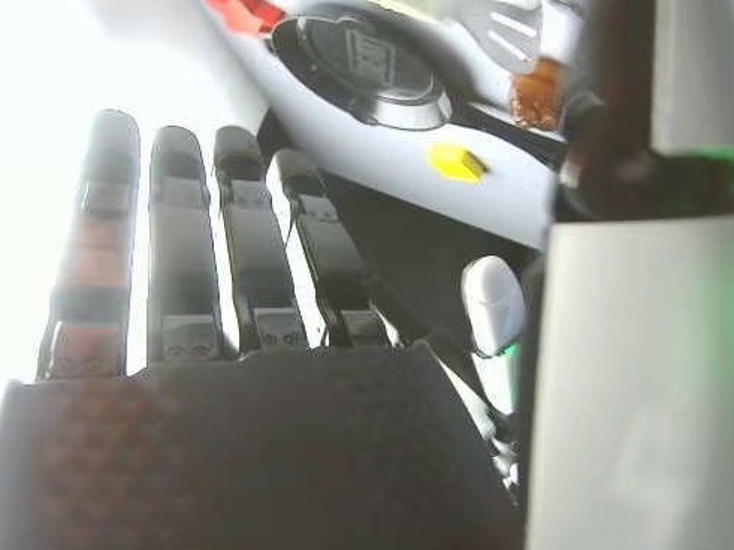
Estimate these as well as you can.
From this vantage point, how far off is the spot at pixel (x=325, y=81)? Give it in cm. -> ~43.8 centimetres
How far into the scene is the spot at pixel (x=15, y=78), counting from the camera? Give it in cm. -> ~35.8 centimetres
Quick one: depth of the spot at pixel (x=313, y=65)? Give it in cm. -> ~43.0 centimetres
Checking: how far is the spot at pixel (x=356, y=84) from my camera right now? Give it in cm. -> ~42.8 centimetres
